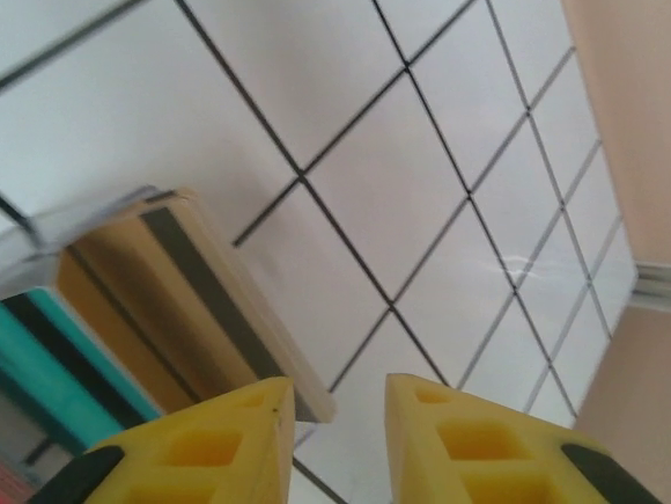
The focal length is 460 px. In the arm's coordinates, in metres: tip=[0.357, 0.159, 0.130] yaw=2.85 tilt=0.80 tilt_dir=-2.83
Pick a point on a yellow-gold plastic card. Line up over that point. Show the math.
Yellow-gold plastic card: at (181, 296)
Where the gripper would land: (223, 344)
Offset right in the image ≈ -0.011 m
Offset up in the image ≈ 0.016 m
Image right, in the arm's axes = (cos(yaw), sin(yaw)) = (cos(2.85), sin(2.85)) = (-0.958, 0.287)
Image up, in the arm's axes = (-sin(yaw), cos(yaw)) = (-0.287, -0.958)
Move = offset right × image right + offset up × image up = -0.011 × (-0.958, 0.287) + 0.016 × (-0.287, -0.958) = (0.006, -0.018) m
Goal = tip + move = (0.357, 0.159) + (0.006, -0.018) = (0.363, 0.141) m
Length of the move = √(0.006² + (-0.018)²) = 0.019 m
Lined up before the move (within 0.02 m)? 0.019 < 0.02, so yes
